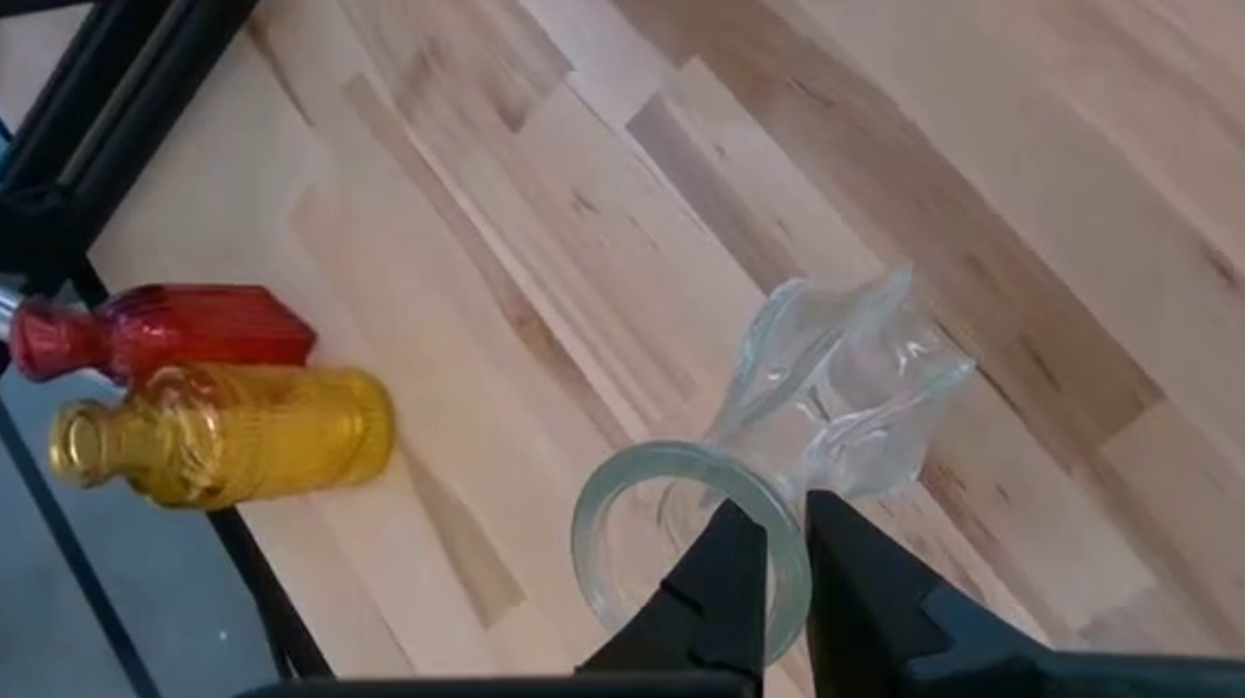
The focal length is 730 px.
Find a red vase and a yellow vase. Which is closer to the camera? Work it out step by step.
Red vase: pixel (166, 324), depth: about 33.4 cm
Yellow vase: pixel (224, 435), depth: about 29.8 cm
Comparison: 29.8 < 33.4
Answer: yellow vase
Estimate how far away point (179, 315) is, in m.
0.342
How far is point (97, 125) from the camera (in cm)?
42.8
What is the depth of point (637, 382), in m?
0.328
